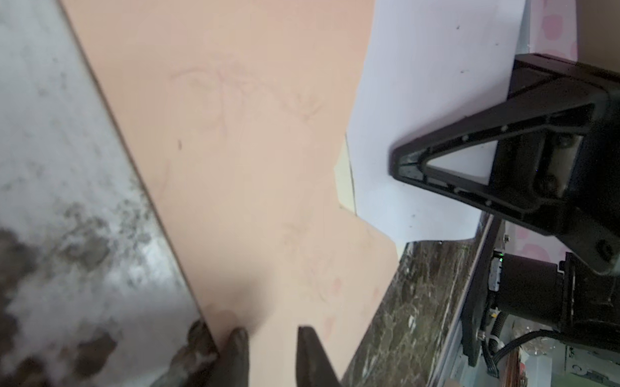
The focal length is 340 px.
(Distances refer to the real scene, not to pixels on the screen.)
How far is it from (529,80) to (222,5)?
0.150 metres

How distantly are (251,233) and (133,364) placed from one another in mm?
40

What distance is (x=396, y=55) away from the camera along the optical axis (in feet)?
0.471

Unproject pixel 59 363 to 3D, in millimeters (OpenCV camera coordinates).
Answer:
(-47, 29, 62)

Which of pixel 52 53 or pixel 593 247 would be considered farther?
pixel 593 247

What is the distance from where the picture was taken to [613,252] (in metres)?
0.152

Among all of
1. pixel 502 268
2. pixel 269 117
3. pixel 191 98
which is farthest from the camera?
pixel 502 268

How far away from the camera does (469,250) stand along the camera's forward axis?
0.366 metres

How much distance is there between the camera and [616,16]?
0.487ft

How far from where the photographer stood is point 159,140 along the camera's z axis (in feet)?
0.229

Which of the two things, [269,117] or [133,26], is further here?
[269,117]

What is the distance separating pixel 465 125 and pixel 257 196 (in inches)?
4.21

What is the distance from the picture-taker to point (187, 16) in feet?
0.232

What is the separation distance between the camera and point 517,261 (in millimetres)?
415

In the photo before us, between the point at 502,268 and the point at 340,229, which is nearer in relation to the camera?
the point at 340,229

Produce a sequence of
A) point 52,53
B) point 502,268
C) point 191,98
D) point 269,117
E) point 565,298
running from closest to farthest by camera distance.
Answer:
point 52,53 < point 191,98 < point 269,117 < point 565,298 < point 502,268

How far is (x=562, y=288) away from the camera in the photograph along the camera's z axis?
1.272 ft

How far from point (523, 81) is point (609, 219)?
64 millimetres

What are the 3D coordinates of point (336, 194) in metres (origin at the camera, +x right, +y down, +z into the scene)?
(0.009, -0.001, 0.135)

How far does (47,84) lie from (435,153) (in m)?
0.151

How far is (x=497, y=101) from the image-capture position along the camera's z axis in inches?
6.29

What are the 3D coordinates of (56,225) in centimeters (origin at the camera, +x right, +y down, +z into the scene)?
(-4.6, 0.5, 5.7)

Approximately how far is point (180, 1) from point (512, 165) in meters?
0.166
